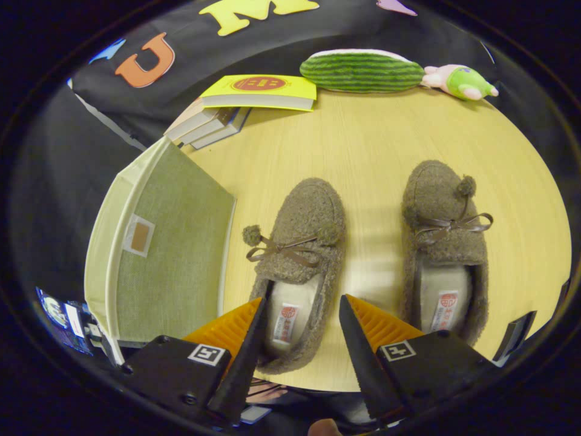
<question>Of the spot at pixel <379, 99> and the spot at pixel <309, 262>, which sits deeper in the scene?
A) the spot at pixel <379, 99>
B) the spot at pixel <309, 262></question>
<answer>A</answer>
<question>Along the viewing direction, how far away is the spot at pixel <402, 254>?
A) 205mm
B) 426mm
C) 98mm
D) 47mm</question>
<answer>A</answer>
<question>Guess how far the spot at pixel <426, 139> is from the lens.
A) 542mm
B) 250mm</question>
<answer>B</answer>
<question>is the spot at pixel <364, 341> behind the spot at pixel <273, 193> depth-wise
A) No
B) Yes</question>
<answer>A</answer>
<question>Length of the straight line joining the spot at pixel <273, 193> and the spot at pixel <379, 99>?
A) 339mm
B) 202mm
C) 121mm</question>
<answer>A</answer>
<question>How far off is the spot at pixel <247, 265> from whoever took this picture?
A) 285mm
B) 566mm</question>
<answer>A</answer>
